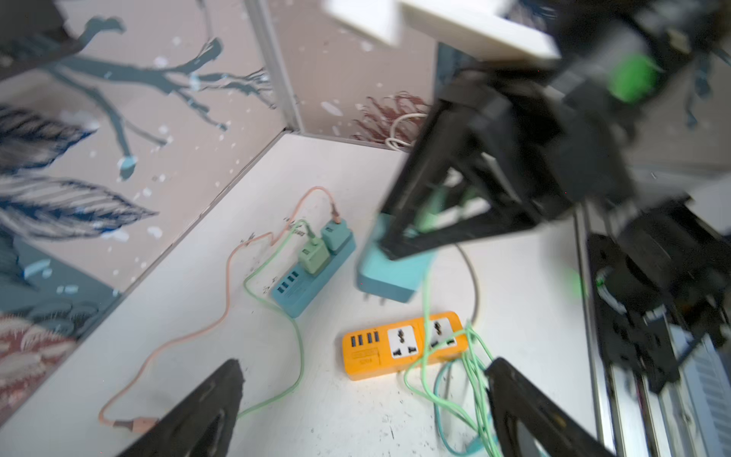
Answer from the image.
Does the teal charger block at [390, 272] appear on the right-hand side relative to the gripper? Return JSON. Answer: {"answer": true}
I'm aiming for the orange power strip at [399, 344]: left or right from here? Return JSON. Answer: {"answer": "right"}
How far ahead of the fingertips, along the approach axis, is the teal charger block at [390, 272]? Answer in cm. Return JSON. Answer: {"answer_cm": 6.9}
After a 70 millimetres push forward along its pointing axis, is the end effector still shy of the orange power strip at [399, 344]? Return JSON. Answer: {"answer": true}
